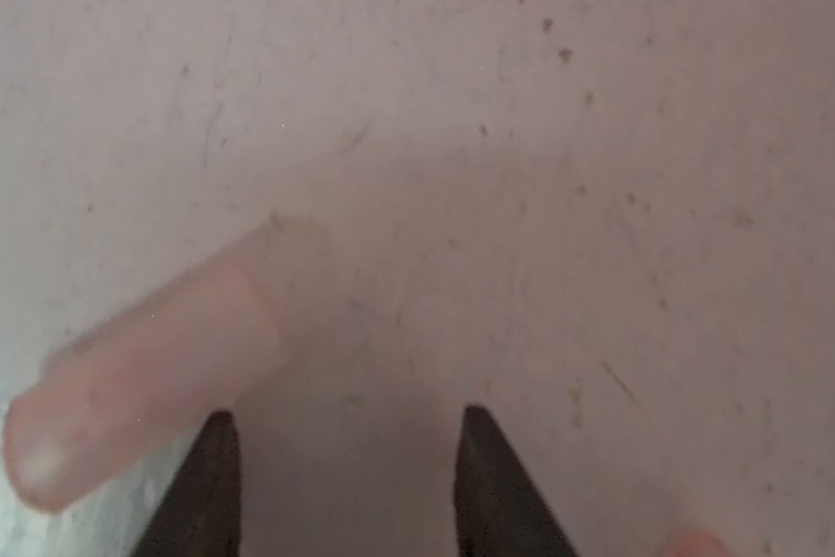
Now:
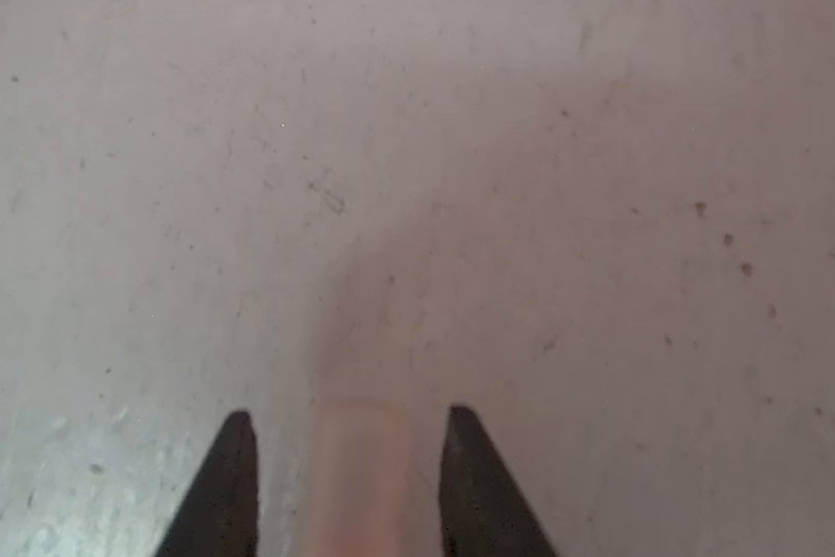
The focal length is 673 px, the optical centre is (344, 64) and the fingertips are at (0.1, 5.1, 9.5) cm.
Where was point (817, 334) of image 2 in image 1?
[632, 121]
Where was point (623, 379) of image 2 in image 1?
[436, 171]
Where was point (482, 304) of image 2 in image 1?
[287, 93]
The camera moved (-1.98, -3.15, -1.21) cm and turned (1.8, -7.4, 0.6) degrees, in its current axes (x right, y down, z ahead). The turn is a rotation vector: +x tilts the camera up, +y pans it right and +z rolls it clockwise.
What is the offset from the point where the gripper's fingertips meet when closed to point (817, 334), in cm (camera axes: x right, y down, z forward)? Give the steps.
Same point in image 1: (632, 121)
Lens distortion: small
With the camera's turn undone = (632, 121) rotated by (-1.8, 7.4, -0.6) degrees = (743, 143)
Disparity in y = 143 − 334 = -191 px
Pixels from centre = 143 − 64 = 79 px
Depth = (focal length × move down − pixels from centre × move ahead) ÷ disparity = (673 × (-3.15) − 79 × (-1.21)) ÷ (-191) = (-2119.95 − (-95.59)) ÷ (-191) = -2024.36 ÷ (-191) = 10.6 cm
Right of the camera ≈ 7.5 cm
Down from the camera ≈ 4.0 cm
Offset = (right, down, depth) − fingertips = (7.5, 4.0, 10.6) − (0.1, 5.1, 9.5) = (7.4, -1.1, 1.1) cm
If I closed now, would that point be between the fingertips? no
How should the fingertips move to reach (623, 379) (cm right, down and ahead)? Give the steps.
Same point in image 1: (436, 171)
Lens distortion: small
With the camera's turn undone = (436, 171) rotated by (-1.8, 7.4, -0.6) degrees = (529, 195)
Disparity in y = 195 − 379 = -184 px
Pixels from centre = 195 − 64 = 131 px
Depth = (focal length × move down − pixels from centre × move ahead) ÷ disparity = (673 × (-3.15) − 131 × (-1.21)) ÷ (-184) = (-2119.95 − (-158.51)) ÷ (-184) = -1961.44 ÷ (-184) = 10.7 cm
Right of the camera ≈ 4.5 cm
Down from the camera ≈ 4.7 cm
Offset = (right, down, depth) − fingertips = (4.5, 4.7, 10.7) − (0.1, 5.1, 9.5) = (4.4, -0.4, 1.2) cm
If I closed now, would that point be between the fingertips? maybe
